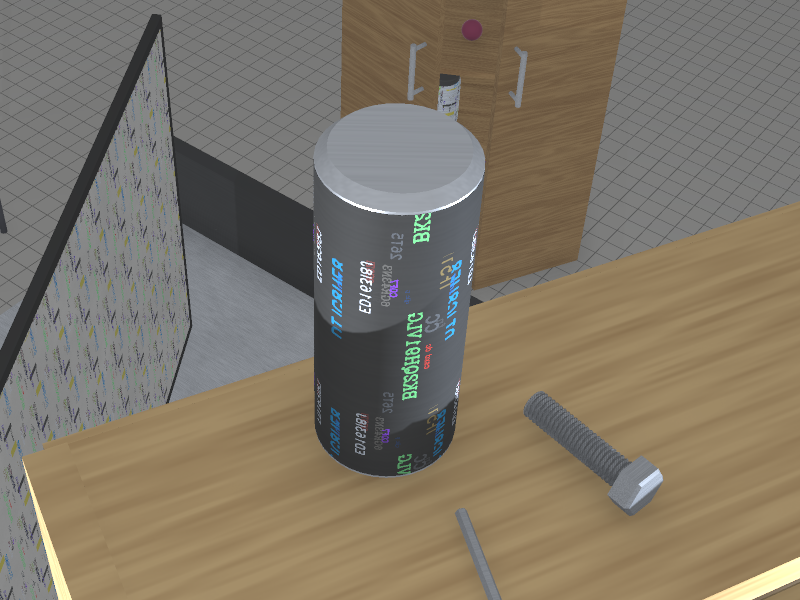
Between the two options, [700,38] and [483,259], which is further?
[700,38]

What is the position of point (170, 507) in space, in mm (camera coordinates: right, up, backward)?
(-82, -74, -453)

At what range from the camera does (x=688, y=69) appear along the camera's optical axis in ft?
10.975

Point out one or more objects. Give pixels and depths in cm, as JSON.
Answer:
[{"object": "can", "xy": [392, 284], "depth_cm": 39.4}]

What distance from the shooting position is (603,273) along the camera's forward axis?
551 millimetres

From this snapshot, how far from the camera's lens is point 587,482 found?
0.469 metres

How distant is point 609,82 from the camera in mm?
2459

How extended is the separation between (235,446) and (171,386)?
0.767 metres

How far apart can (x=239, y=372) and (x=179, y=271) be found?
239 mm

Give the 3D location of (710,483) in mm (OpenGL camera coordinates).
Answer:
(115, -68, -472)

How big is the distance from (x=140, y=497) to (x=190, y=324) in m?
0.838

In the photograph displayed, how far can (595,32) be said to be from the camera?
7.726 ft

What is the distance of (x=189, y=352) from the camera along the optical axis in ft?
4.705

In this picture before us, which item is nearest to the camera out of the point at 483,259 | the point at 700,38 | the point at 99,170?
the point at 99,170

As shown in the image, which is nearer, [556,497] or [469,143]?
[469,143]

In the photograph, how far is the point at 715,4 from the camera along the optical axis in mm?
3585

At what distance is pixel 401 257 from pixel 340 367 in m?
0.059

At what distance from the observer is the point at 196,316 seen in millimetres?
1475
